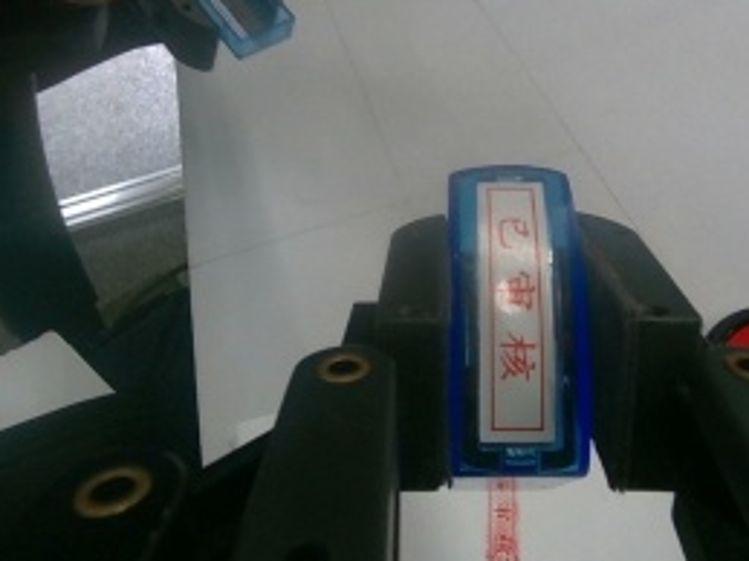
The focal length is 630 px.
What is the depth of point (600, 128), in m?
0.330
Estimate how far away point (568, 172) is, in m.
0.311
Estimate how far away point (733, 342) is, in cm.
23.1
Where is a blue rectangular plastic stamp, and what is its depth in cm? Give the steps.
Location: (519, 371)
Endpoints: (517, 169), (521, 472)
Size in pixels = √((521 - 517)² + (472 - 169)²) = 303 px
Real size ≈ 4.6 cm
Depth = focal length · real size / size in pixels = 630 · 4.6 / 303 = 9.6 cm
